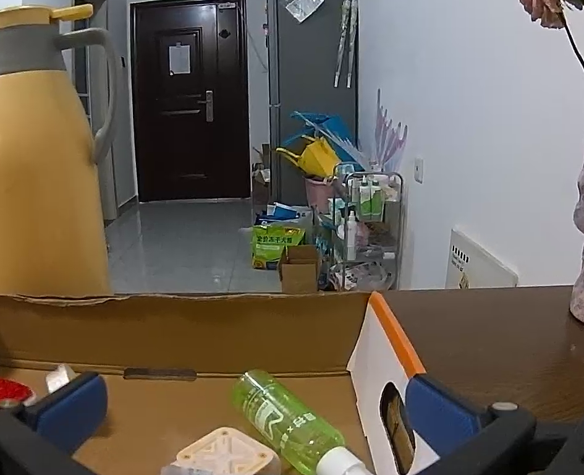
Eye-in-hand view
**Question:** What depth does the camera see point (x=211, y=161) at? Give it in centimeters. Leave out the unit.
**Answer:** 454.3

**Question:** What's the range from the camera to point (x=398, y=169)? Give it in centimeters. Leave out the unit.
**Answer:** 201.1

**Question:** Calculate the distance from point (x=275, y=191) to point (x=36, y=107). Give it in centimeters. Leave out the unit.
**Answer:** 273.1

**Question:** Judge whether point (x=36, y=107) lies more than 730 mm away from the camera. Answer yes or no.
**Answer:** no

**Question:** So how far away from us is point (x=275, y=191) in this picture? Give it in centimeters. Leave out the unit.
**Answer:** 306.2

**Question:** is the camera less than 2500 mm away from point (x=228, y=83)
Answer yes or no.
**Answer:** no

